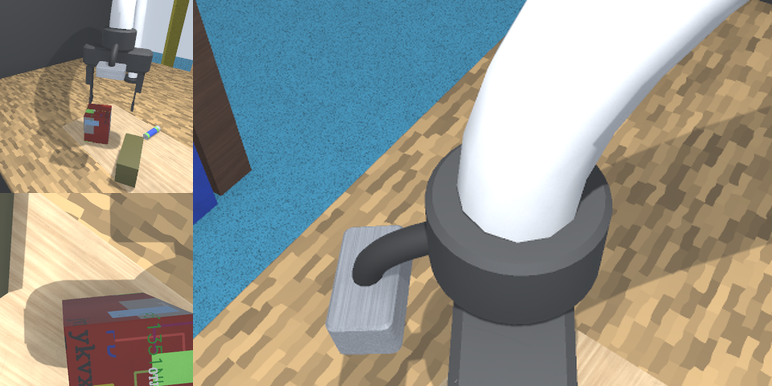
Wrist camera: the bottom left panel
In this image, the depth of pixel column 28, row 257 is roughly 217 mm.
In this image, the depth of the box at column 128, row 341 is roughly 143 mm.
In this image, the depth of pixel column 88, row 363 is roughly 141 mm.
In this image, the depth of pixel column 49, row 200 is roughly 214 mm.
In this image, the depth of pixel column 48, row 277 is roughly 222 mm.
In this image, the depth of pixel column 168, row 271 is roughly 236 mm.
